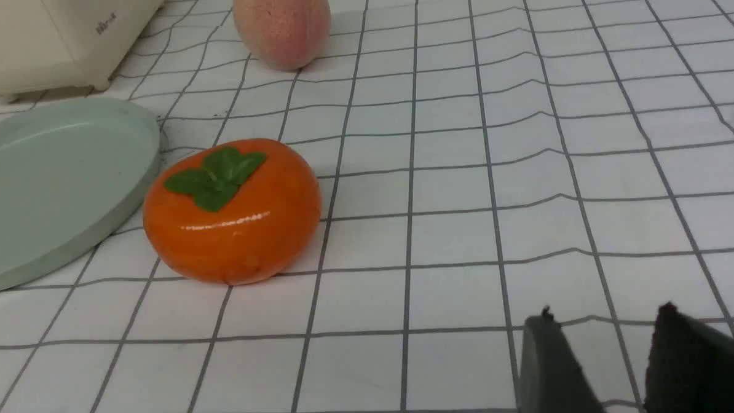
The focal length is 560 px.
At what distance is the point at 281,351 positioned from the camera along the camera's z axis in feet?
0.856

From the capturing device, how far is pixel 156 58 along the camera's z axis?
52.7cm

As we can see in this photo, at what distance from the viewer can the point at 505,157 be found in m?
0.335

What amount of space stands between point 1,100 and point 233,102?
0.769 feet

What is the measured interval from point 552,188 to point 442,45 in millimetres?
193

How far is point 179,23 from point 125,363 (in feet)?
1.328

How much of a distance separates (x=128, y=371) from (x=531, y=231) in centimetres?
21.1

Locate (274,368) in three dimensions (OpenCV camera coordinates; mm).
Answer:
(-42, 74, 255)

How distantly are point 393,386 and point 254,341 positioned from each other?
0.074 metres

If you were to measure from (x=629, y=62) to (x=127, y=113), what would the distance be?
1.198 ft

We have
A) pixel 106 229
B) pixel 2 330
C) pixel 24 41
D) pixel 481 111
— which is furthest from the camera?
pixel 24 41

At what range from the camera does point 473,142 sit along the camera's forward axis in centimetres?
35.1

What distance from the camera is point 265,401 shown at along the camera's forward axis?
24.3 cm

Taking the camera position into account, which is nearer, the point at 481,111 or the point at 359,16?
the point at 481,111

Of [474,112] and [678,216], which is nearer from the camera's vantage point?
[678,216]

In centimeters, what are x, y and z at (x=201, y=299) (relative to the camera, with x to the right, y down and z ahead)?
(-8.7, 4.9, 29.5)

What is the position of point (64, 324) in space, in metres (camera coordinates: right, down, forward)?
(-0.159, 0.063, 0.299)

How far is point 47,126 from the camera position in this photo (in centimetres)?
44.7

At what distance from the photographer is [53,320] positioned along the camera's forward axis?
0.303m

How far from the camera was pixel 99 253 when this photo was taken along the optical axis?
33.7 cm

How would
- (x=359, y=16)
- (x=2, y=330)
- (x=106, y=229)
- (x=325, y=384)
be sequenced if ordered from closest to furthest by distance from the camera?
(x=325, y=384) → (x=2, y=330) → (x=106, y=229) → (x=359, y=16)

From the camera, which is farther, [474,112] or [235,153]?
[474,112]

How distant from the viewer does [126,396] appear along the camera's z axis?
25.9 cm
